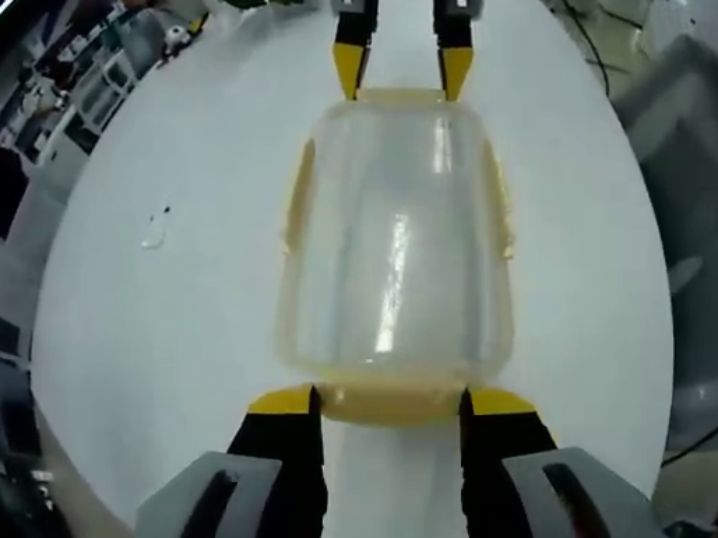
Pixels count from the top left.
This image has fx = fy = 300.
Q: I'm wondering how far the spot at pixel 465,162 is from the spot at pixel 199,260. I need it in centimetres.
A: Approximately 28.2 cm.
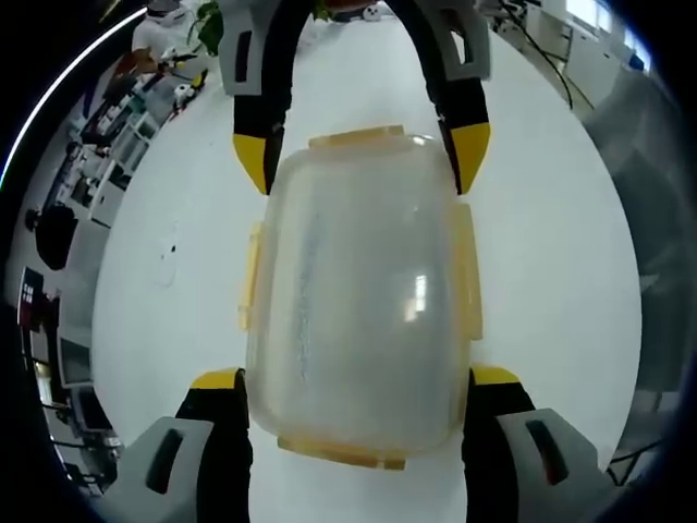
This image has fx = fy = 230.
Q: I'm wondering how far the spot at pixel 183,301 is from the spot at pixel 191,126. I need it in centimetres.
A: Approximately 47.9 cm.
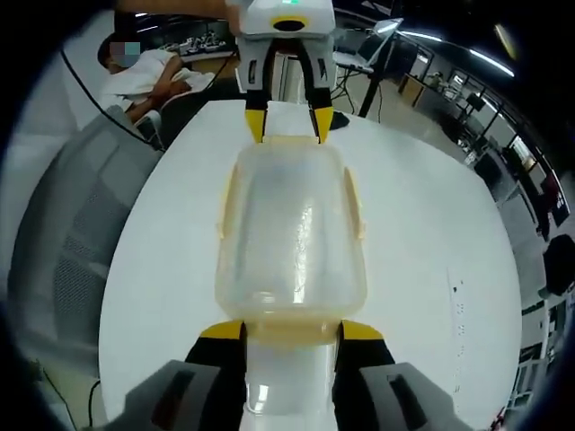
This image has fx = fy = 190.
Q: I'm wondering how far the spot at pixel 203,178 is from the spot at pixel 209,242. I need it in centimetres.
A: Approximately 12.2 cm.
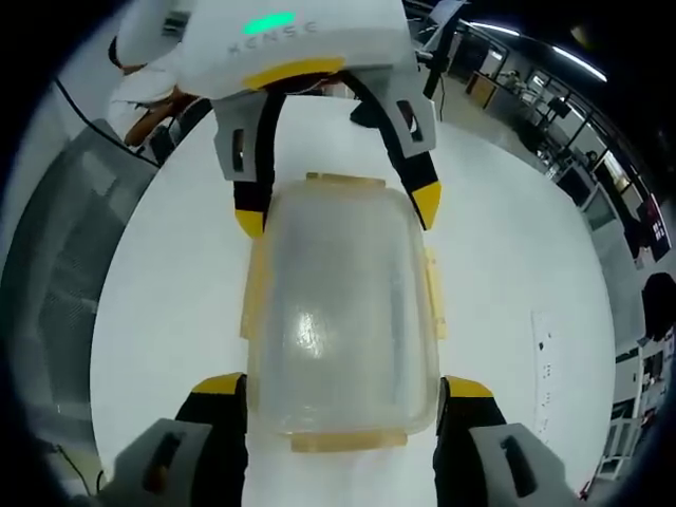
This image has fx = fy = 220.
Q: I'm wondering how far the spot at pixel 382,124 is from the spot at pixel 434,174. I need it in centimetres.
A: Approximately 4.4 cm.
